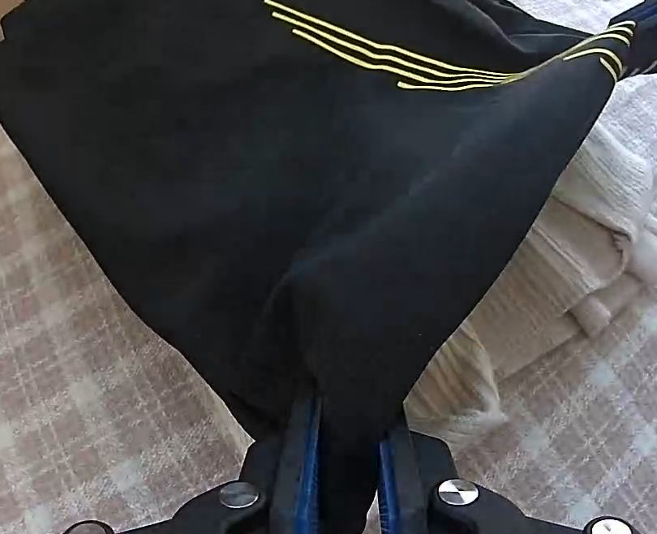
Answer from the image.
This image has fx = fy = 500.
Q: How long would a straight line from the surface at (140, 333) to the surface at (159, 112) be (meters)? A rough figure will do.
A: 0.11
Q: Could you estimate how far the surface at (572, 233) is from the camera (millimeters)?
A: 204
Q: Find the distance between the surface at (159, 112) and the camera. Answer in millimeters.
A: 168
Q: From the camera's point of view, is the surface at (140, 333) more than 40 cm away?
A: no
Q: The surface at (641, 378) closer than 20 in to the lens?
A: yes
